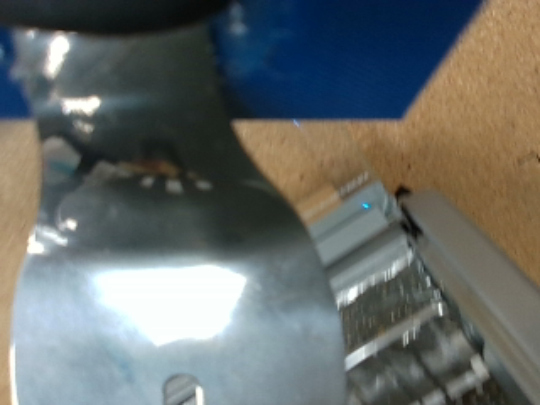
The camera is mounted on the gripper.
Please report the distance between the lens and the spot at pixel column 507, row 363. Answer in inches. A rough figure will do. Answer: approximately 7in
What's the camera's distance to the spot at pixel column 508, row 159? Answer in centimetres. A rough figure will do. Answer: approximately 34cm
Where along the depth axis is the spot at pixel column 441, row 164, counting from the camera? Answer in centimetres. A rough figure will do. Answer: approximately 33cm
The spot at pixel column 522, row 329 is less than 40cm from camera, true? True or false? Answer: true
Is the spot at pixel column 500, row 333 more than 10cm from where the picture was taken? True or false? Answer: true
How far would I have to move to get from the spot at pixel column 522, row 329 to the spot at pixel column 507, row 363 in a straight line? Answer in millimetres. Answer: approximately 13mm
